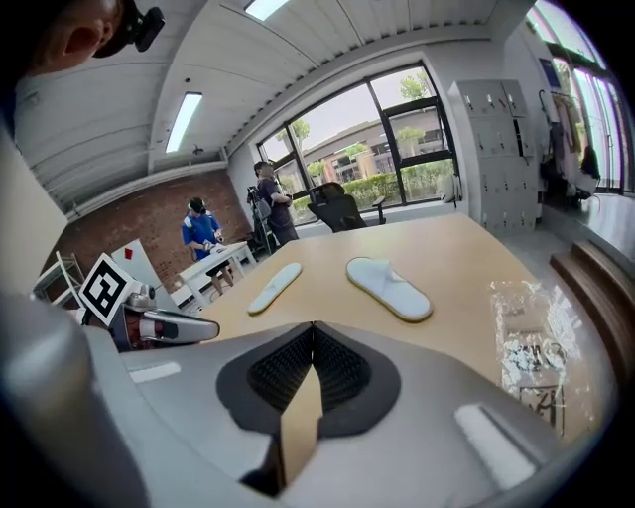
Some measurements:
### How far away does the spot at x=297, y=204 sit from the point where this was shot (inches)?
Approx. 127.8 in.

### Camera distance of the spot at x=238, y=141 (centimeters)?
Approx. 258.8 cm.

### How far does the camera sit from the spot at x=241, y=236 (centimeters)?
Approx. 357.4 cm.

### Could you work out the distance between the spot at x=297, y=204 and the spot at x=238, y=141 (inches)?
Approx. 75.7 in.

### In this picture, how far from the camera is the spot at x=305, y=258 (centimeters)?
Approx. 64.8 cm.

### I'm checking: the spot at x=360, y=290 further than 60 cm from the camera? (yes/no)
No.

